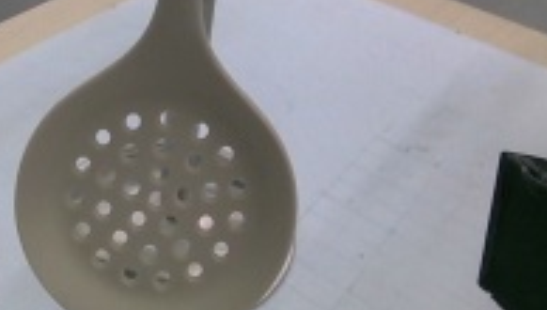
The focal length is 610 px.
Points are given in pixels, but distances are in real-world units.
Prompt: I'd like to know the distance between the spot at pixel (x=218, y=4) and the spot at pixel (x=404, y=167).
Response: That's roughly 9.6 inches.

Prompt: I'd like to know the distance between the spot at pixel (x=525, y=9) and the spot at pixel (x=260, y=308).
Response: That's roughly 81.6 inches.

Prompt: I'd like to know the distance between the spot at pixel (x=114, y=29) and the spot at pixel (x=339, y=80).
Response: That's roughly 7.7 inches.

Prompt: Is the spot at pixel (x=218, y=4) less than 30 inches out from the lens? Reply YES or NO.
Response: YES.

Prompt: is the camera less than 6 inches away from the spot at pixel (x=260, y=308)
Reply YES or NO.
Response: NO.

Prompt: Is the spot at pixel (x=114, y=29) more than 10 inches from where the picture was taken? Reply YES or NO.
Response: YES.

